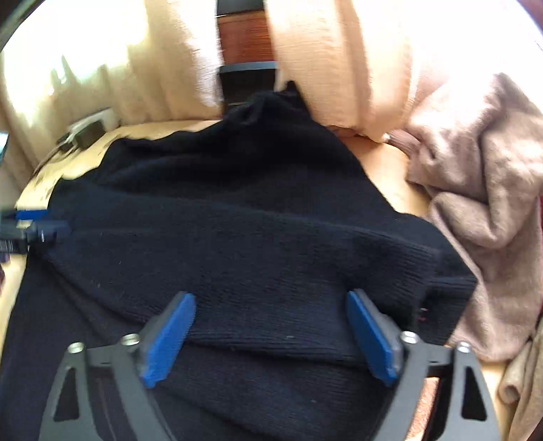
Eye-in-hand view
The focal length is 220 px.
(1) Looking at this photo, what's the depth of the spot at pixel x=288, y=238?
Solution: 118mm
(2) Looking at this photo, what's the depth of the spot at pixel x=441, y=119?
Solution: 155mm
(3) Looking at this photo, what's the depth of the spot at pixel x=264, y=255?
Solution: 117mm
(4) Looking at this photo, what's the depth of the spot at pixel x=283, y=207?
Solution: 163mm
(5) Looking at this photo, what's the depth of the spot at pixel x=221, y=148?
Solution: 190mm
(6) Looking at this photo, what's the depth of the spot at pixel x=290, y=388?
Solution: 79mm
